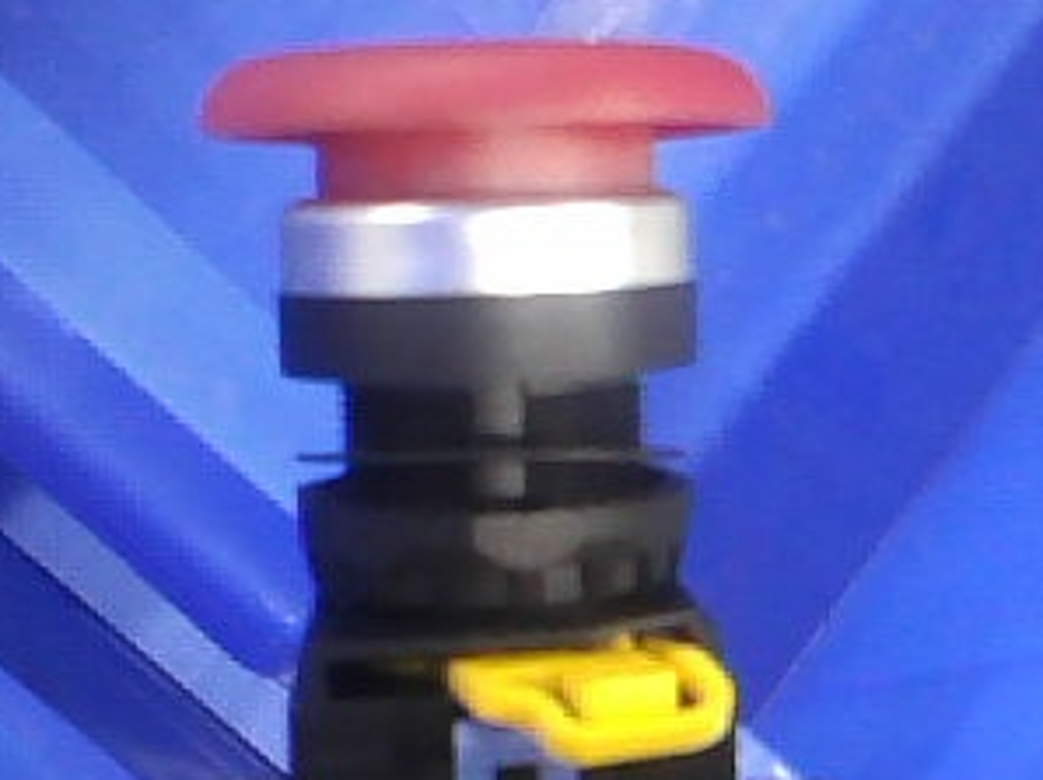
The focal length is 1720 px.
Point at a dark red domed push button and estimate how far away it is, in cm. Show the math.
Pixel: (411, 120)
Edges: (215, 130), (768, 112)
Size in the image = √((768 - 215)² + (130 - 112)²) = 553 px
Real size ≈ 3.6 cm
Distance = focal length × real size / size in the image = 1720 × 3.6 / 553 = 11.2 cm
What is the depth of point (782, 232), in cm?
37.3
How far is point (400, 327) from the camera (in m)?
0.111
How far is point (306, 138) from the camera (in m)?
0.114
